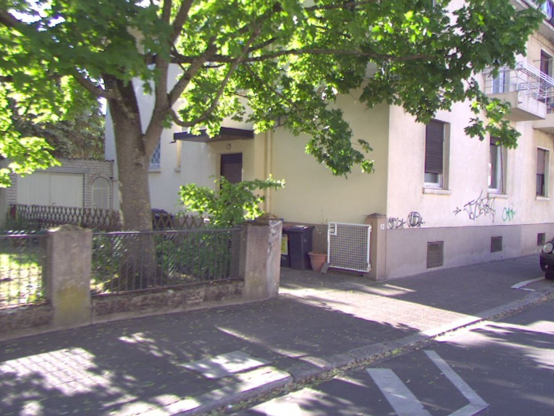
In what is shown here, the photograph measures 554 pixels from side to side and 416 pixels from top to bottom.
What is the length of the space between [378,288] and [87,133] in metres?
18.0

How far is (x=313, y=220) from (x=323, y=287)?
2.84 m

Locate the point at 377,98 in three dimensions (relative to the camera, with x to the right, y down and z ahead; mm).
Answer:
(1772, -1884, 9414)

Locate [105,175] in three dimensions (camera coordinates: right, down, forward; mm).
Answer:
(-5843, -1071, 17624)

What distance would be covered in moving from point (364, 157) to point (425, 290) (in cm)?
295

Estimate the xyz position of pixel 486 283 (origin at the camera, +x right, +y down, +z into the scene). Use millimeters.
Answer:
(4047, 1406, 10386)

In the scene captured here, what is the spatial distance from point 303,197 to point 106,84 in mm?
6206

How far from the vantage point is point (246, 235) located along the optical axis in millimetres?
7675

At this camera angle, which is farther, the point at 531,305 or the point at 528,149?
the point at 528,149

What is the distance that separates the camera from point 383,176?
10629mm

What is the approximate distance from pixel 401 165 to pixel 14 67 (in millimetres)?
7937

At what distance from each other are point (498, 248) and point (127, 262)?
11434 mm

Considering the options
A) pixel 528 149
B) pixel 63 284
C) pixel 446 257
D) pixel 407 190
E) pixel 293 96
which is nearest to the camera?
pixel 63 284

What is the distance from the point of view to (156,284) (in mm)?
6593

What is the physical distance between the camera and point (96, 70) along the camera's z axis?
4754 millimetres

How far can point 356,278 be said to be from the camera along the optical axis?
10173mm

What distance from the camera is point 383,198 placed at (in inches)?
419

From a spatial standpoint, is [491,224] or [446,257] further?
[491,224]

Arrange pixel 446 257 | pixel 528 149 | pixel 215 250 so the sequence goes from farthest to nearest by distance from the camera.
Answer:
1. pixel 528 149
2. pixel 446 257
3. pixel 215 250

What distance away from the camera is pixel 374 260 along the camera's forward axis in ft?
34.0

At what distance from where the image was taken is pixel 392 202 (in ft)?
35.0

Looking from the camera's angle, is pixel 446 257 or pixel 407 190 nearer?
pixel 407 190

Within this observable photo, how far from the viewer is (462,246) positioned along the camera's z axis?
13.0m
